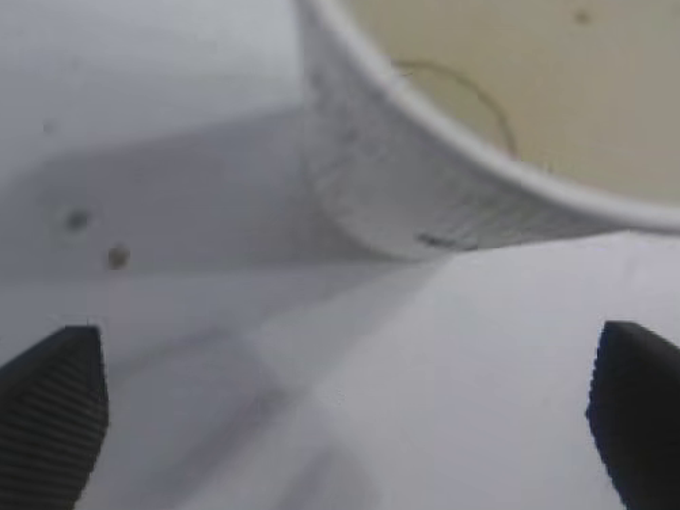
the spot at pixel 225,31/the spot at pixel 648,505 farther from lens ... spot at pixel 225,31
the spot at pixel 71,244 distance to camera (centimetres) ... 22.0
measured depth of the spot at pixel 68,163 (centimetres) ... 22.5
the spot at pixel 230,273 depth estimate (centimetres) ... 22.6
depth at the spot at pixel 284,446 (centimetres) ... 21.7
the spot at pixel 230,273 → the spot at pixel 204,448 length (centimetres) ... 5.3
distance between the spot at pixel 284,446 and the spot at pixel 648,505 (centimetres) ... 12.8
